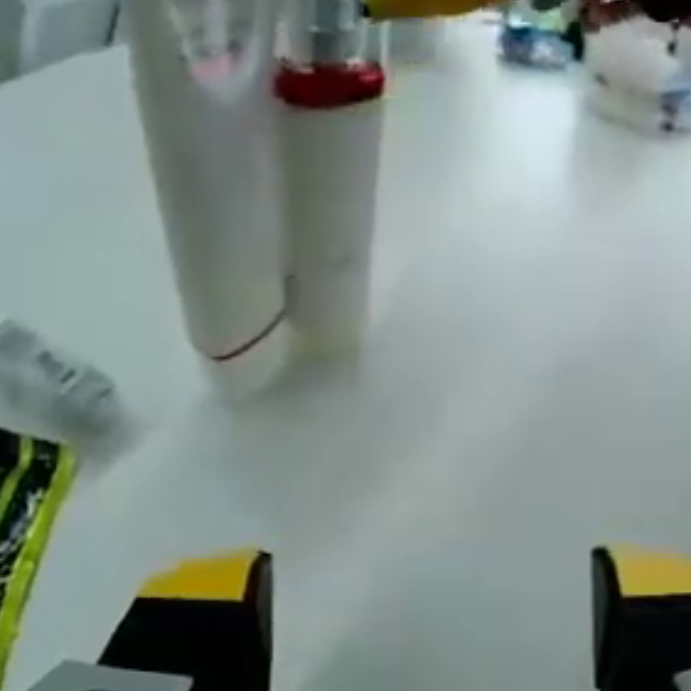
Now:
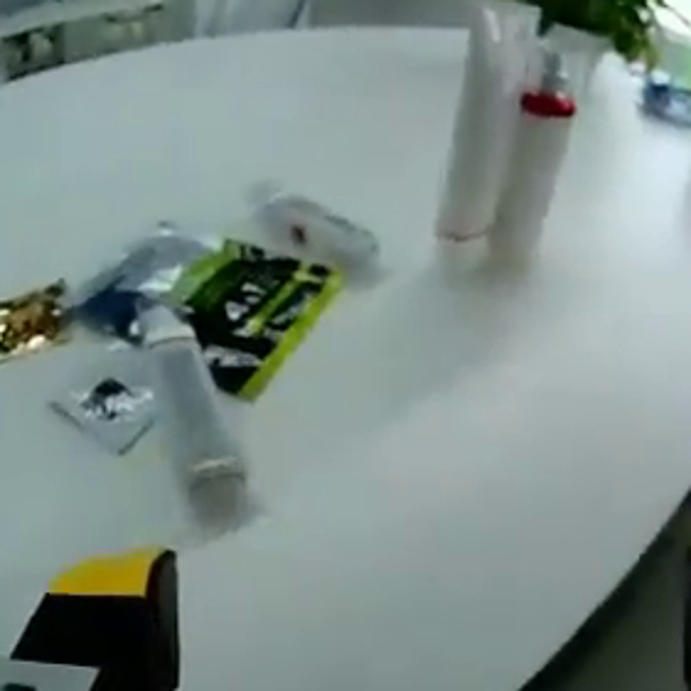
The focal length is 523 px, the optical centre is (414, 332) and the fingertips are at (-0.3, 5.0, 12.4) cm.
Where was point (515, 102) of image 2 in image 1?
[266, 95]
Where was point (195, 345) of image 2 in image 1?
out of view
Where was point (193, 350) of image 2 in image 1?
out of view
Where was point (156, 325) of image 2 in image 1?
out of view
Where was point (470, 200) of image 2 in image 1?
[220, 298]
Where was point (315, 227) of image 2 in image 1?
[26, 379]
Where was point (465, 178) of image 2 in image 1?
[199, 264]
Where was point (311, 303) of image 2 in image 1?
[37, 514]
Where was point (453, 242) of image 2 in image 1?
[219, 362]
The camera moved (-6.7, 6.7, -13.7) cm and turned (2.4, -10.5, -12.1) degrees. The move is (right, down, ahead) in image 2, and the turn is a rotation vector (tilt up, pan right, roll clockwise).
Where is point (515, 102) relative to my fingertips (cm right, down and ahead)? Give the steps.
In image 1: (266, 95)
Lens distortion: too large to triangulate
Depth by eye: about 29.5 cm
Right of the camera: about 6.2 cm
Down from the camera: about -14.2 cm
From the fingertips = (right, down, depth) - fingertips = (6.2, -14.2, 29.5) - (-0.3, 5.0, 12.4) = (6.5, -19.2, 17.1) cm
Is that point where the fingertips would close? no
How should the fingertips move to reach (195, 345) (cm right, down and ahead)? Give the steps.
In image 1: out of view, so can't triangulate
Depth by eye: about 24.1 cm
Right of the camera: about -10.8 cm
Down from the camera: about 0.6 cm
From the fingertips = (right, down, depth) - fingertips = (-10.8, 0.6, 24.1) - (-0.3, 5.0, 12.4) = (-10.5, -4.4, 11.7) cm
Is that point where the fingertips would close? no
